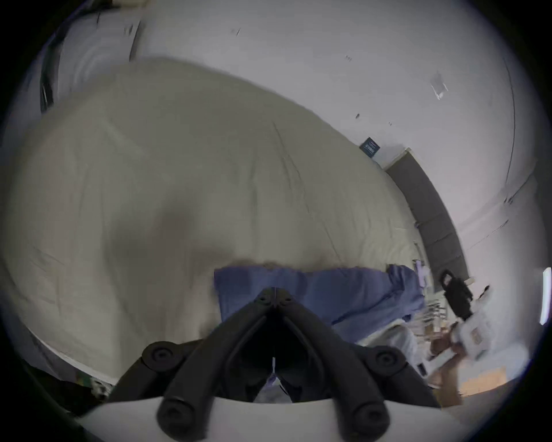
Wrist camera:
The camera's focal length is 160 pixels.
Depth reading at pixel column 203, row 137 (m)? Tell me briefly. The depth is 0.265 m.
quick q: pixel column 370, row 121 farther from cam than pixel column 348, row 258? yes
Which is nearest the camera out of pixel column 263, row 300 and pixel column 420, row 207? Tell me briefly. That's pixel column 263, row 300.
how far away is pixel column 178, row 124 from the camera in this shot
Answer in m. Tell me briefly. Around 0.248 m.
